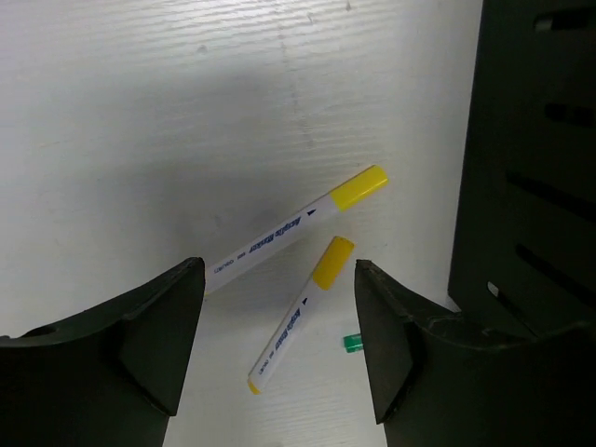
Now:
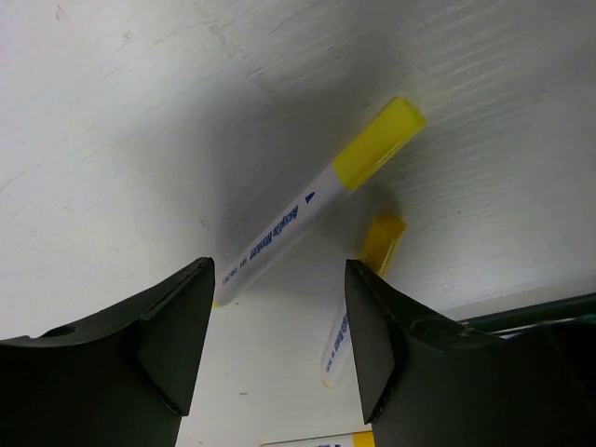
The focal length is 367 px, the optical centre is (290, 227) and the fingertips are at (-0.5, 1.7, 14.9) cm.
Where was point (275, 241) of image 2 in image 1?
[276, 240]
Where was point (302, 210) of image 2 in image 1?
[304, 220]
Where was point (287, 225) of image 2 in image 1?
[290, 229]
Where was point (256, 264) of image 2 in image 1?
[255, 257]
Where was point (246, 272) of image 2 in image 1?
[240, 265]
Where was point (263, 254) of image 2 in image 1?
[264, 249]
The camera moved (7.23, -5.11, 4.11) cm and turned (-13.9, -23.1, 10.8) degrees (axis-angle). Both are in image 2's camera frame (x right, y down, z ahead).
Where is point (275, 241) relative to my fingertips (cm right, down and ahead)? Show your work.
In image 1: (276, 240)
Lens distortion: small
Corrected for the turn = (276, 240) rotated by (13.9, 23.1, -10.8) degrees = (425, 134)
Parallax in x = 425 - 275 = 150 px
Pixels from centre = 425 - 290 = 135 px
Depth = (focal length * move right - pixels from centre * move ahead) / parallax = (367 * 7.23 - 135 * 4.11) / 150 = (2653.41 - 554.85) / 150 = 2098.56 / 150 = 14.0 cm
Right of the camera = (x - centre x) * depth / focal length = (275 - 290) * 14.0 / 367 = -0.6 cm
Down from the camera = (y - centre y) * depth / focal length = (241 - 227) * 14.0 / 367 = 0.5 cm
Offset = (right, down, depth) - fingertips = (-0.6, 0.5, 14.0) - (-0.5, 1.7, 14.9) = (-0.1, -1.2, -0.9) cm
Between the fingers? maybe
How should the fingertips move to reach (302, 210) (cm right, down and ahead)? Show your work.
In image 1: (304, 220)
Lens distortion: small
Corrected for the turn = (304, 220) rotated by (13.9, 23.1, -10.8) degrees = (456, 104)
Parallax in x = 456 - 302 = 154 px
Pixels from centre = 456 - 290 = 166 px
Depth = (focal length * move right - pixels from centre * move ahead) / parallax = (367 * 7.23 - 166 * 4.11) / 154 = (2653.41 - 682.26) / 154 = 1971.15 / 154 = 12.8 cm
Right of the camera = (x - centre x) * depth / focal length = (302 - 290) * 12.8 / 367 = 0.4 cm
Down from the camera = (y - centre y) * depth / focal length = (210 - 227) * 12.8 / 367 = -0.6 cm
Offset = (right, down, depth) - fingertips = (0.4, -0.6, 12.8) - (-0.5, 1.7, 14.9) = (0.9, -2.3, -2.1) cm
Between the fingers? no
